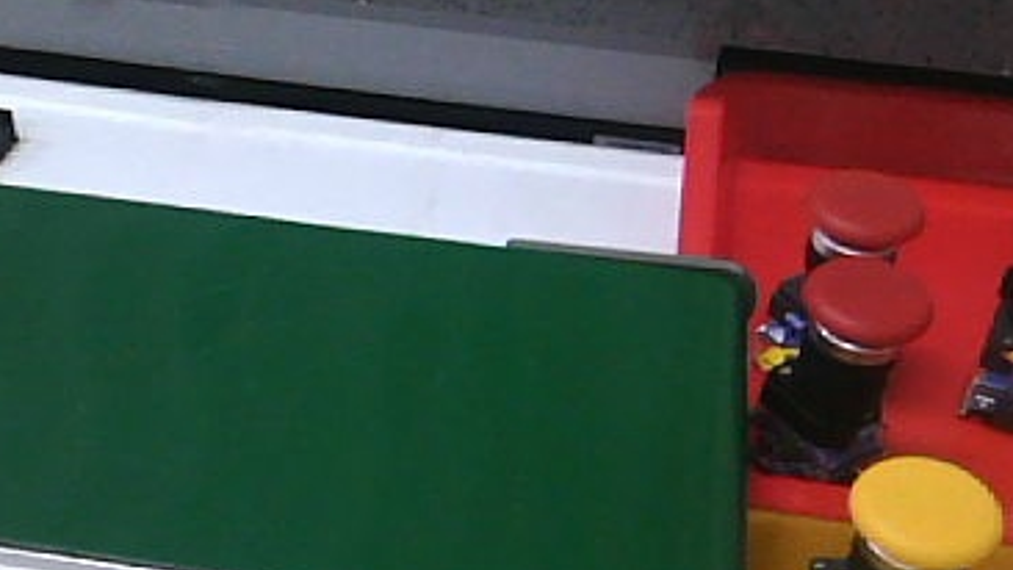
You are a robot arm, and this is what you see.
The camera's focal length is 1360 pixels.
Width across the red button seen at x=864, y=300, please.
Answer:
That'd be about 3.6 cm.
